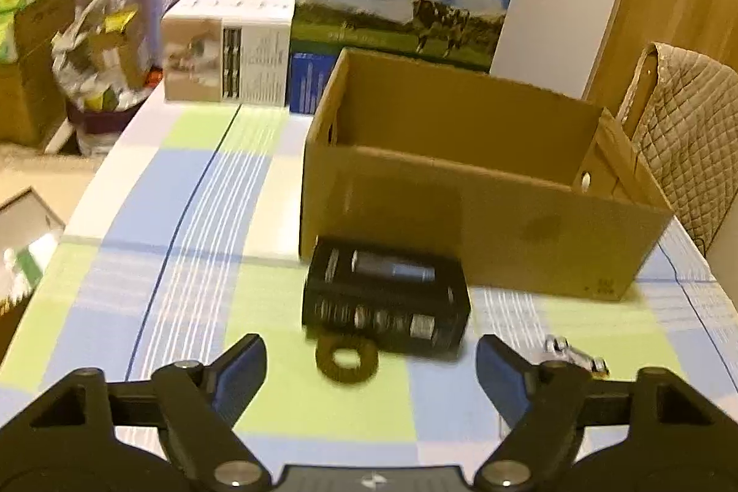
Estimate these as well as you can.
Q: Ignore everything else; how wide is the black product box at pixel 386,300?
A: Approx. 0.086 meters.
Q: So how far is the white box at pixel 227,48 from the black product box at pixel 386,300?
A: Approx. 0.423 meters.
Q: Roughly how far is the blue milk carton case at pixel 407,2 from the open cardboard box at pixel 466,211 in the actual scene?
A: Approx. 0.313 meters.
